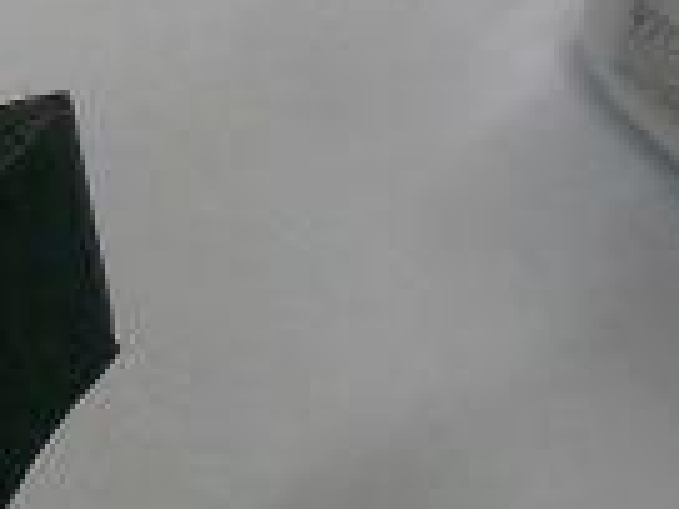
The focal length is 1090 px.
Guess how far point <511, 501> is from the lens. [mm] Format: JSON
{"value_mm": 145}
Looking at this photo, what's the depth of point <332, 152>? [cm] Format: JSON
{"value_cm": 17.5}
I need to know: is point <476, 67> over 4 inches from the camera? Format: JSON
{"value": true}
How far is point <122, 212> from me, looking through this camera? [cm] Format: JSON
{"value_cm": 16.9}
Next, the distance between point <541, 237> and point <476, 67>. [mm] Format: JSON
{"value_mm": 35}
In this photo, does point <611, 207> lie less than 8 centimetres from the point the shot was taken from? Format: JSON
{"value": false}
